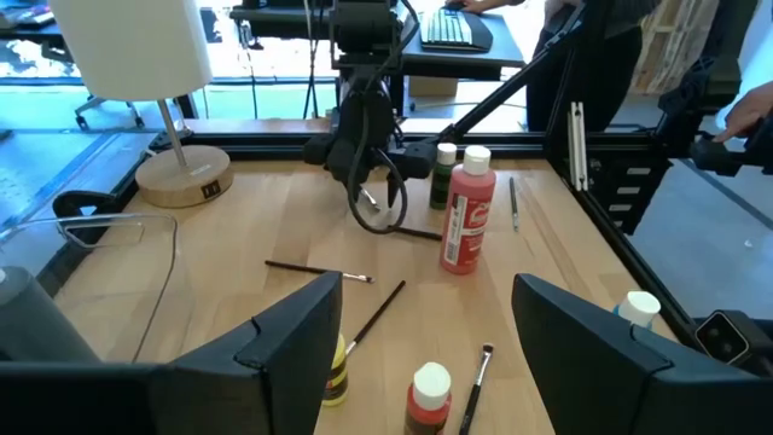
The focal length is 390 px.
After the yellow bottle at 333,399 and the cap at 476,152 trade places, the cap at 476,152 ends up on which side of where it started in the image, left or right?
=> Left.
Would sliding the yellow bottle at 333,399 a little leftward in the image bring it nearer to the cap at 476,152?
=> No.
